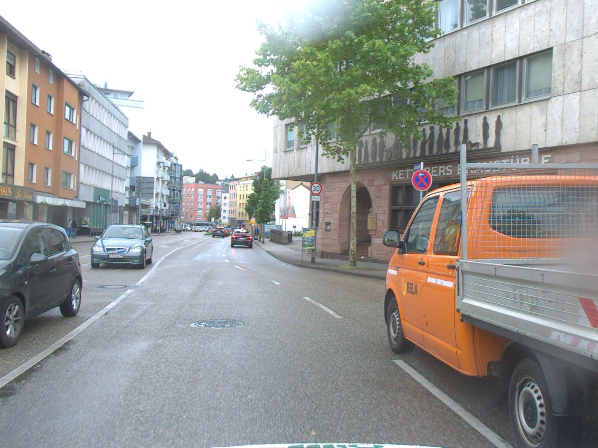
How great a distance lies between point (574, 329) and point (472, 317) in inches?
64.1

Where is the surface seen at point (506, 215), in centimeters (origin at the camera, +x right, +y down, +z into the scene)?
(162, -6, 469)

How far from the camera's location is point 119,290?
528 inches

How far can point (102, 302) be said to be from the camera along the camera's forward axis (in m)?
11.4

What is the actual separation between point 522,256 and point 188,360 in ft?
12.9

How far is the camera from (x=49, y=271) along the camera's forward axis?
8.28 m

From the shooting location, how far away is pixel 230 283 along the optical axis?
50.0ft

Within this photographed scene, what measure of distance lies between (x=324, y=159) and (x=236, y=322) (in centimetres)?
2427

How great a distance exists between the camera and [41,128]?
151 ft

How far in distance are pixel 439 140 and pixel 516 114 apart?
3.99 metres

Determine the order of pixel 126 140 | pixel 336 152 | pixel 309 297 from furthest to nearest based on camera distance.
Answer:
pixel 126 140, pixel 336 152, pixel 309 297

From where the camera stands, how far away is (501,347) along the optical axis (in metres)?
4.64

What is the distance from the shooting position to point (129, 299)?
39.3 ft

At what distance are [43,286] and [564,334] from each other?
7011 mm

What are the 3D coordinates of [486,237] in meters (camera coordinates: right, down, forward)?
(1.46, 0.10, 4.70)

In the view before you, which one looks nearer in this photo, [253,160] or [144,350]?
[144,350]

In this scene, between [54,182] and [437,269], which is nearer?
[437,269]

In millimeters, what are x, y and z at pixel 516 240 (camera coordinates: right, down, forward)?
(1686, 119, 4667)

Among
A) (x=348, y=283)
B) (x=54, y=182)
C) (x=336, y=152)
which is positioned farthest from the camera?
(x=54, y=182)

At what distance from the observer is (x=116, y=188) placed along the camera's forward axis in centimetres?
7592

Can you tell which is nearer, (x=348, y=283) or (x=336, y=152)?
(x=348, y=283)

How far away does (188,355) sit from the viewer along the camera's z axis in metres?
7.08

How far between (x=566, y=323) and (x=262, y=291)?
1047 centimetres
